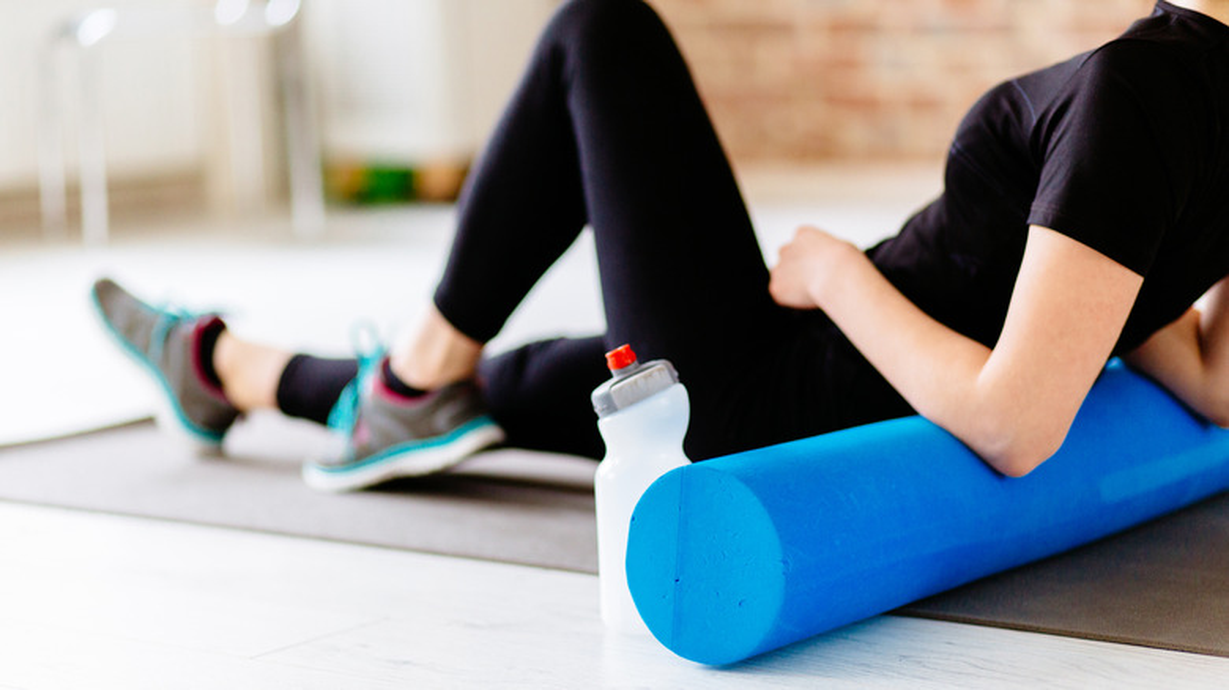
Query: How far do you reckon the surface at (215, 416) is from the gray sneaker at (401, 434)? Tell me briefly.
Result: About 0.28 metres apart.
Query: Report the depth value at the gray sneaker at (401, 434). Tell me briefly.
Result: 2.29 metres or so.
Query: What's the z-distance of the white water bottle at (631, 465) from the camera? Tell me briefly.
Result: Looks like 1.78 metres.
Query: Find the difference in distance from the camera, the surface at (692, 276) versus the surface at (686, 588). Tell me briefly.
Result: About 0.26 metres.
